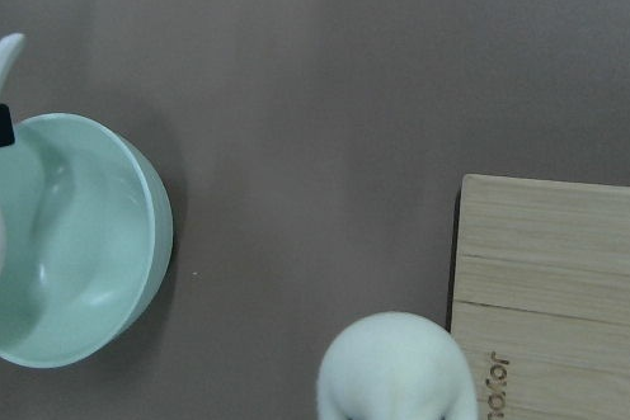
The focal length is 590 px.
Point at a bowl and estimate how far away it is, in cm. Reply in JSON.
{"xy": [83, 198], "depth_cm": 36.0}
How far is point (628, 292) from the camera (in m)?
0.28
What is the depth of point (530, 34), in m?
0.32
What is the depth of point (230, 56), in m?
0.36
